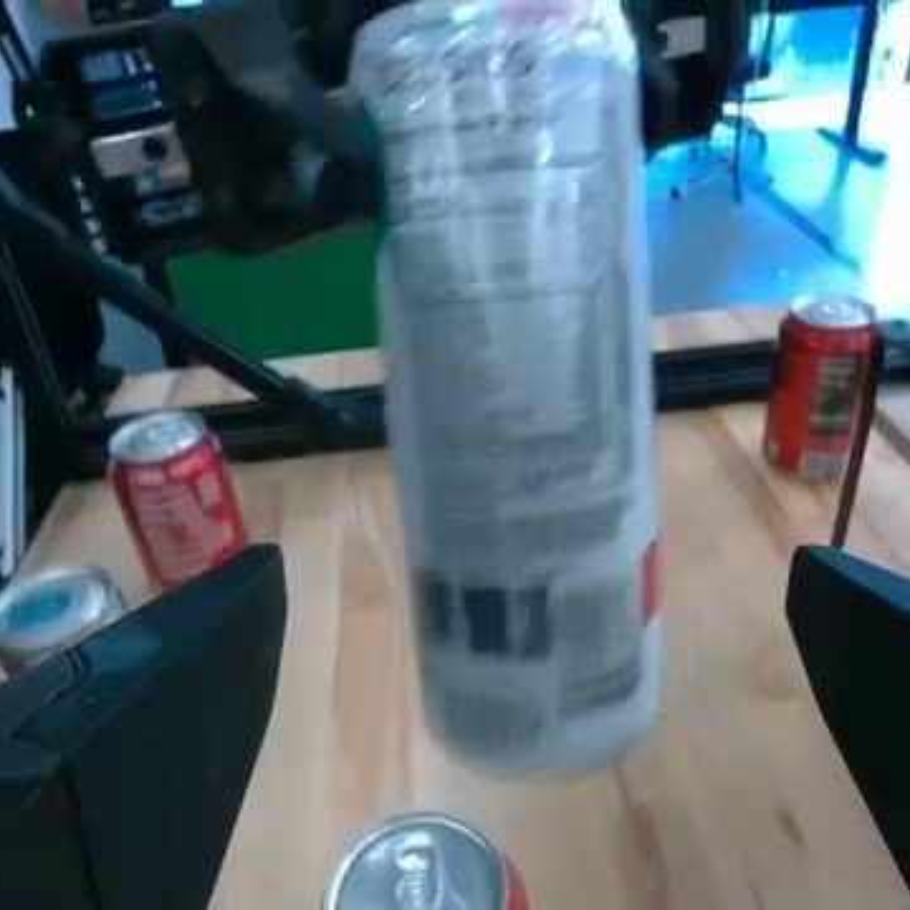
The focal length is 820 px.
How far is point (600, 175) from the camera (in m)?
0.144
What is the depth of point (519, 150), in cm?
13.6
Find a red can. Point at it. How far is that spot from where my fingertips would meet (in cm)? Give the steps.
Where the fingertips would meet: at (559, 587), depth ≈ 10.9 cm
Red can: at (168, 466), depth ≈ 45.9 cm
Ahead = object depth - fingertip depth = 45.9 - 10.9 = 35.0 cm
Right of the fingertips ≈ -18.5 cm
Down from the fingertips ≈ -0.8 cm
Total distance = sqrt(ahead^2 + right^2 + down^2) = sqrt(35.0^2 + (-18.5)^2 + (-0.8)^2) = 39.6 cm
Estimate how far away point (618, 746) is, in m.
0.172
